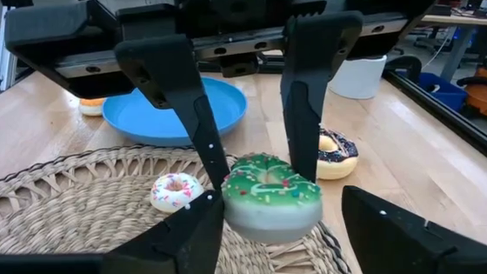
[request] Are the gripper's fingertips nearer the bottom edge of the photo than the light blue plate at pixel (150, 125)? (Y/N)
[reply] Y
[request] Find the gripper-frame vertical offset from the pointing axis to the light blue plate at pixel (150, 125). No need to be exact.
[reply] 5 cm down
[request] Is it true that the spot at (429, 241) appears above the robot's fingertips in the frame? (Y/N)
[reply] N
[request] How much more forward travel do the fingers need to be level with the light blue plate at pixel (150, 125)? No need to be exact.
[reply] 28 cm
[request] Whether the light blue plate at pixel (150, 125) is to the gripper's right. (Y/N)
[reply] N
